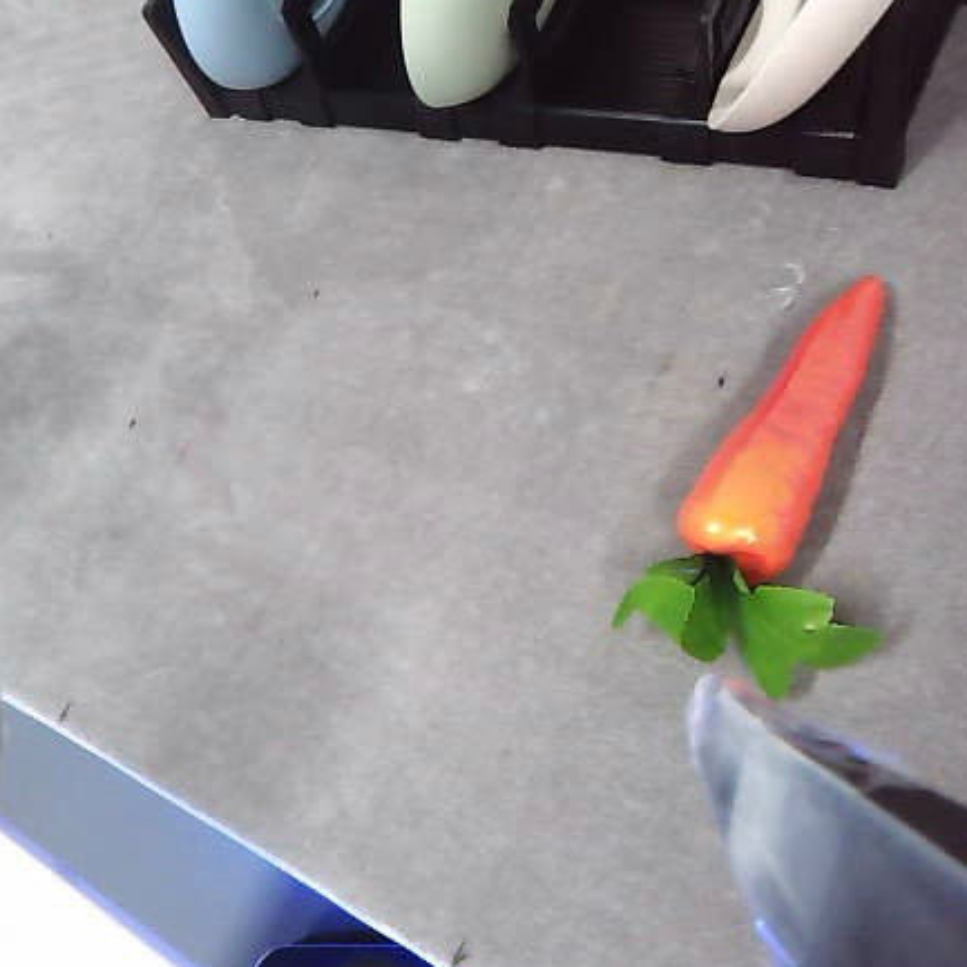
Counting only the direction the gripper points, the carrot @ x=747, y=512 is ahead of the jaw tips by 21.6 centimeters.
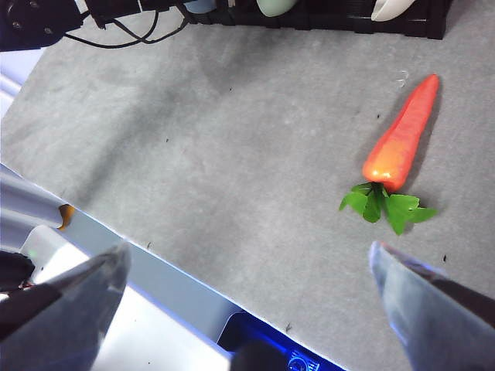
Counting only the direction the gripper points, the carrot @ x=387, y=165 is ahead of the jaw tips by 20.2 centimeters.
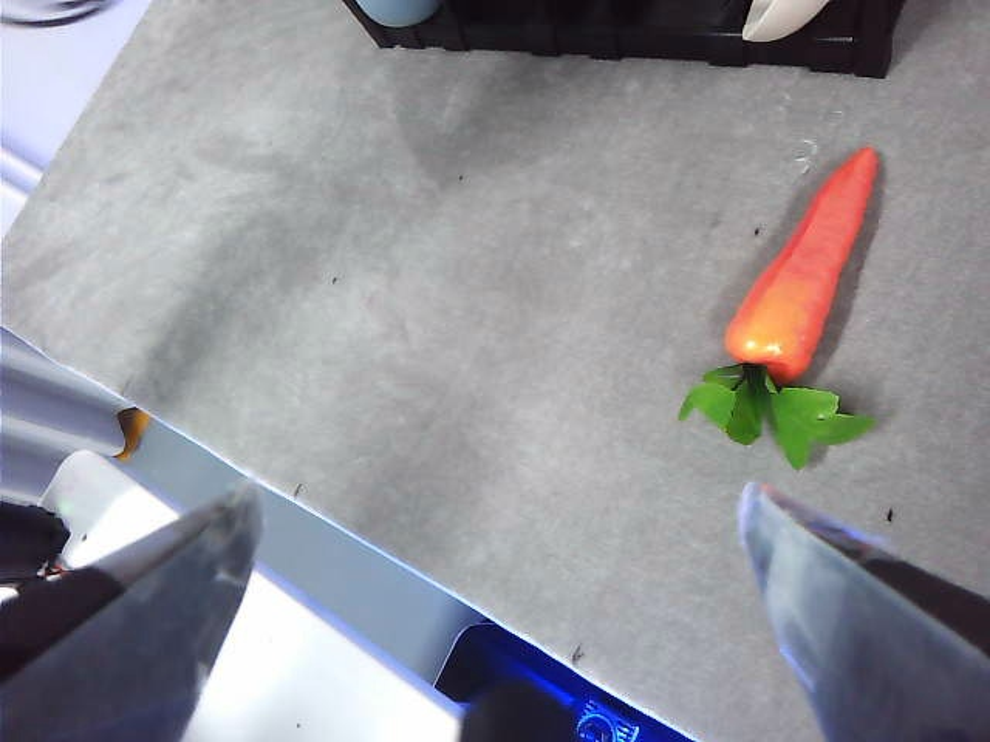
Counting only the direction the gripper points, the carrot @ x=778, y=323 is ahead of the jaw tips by 20.5 centimeters.
